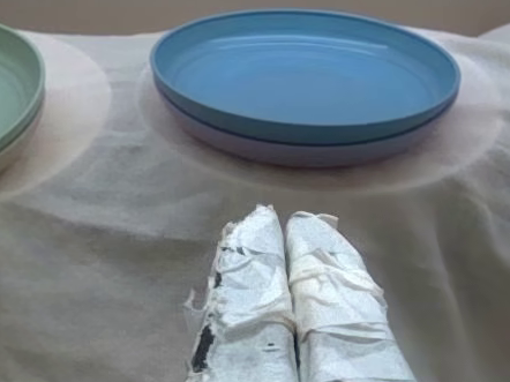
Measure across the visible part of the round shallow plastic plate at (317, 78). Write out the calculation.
Actual span ≈ 19.2 cm
Edge pixels: (153, 69), (458, 86)
Span in pixels = sqrt((458 - 153)^2 + (86 - 69)^2) = 305 px
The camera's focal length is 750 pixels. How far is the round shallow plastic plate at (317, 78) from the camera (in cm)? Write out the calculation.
Depth = focal length * actual span / span in pixels = 750 * 19.2 / 305 = 47.2 cm
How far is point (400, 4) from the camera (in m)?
0.68
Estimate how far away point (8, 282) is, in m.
0.40
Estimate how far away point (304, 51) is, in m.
0.52
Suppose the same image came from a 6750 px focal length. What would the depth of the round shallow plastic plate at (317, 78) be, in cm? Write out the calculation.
Depth = focal length * actual span / span in pixels = 6750 * 19.2 / 305 = 424.9 cm
